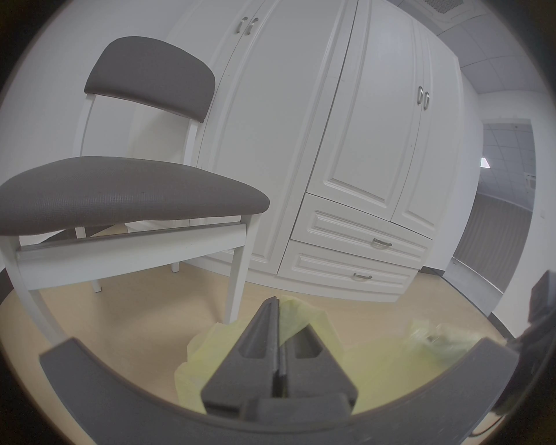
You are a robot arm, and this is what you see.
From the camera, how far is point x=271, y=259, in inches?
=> The camera is 23.5 in from point x=271, y=259.
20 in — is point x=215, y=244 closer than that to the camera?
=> yes
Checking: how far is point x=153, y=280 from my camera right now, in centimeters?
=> About 45.6 cm.
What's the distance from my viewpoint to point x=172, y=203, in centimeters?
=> I'd estimate 11.6 cm.
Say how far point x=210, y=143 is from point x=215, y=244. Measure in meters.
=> Best guess: 0.419 m.
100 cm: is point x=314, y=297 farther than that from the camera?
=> no
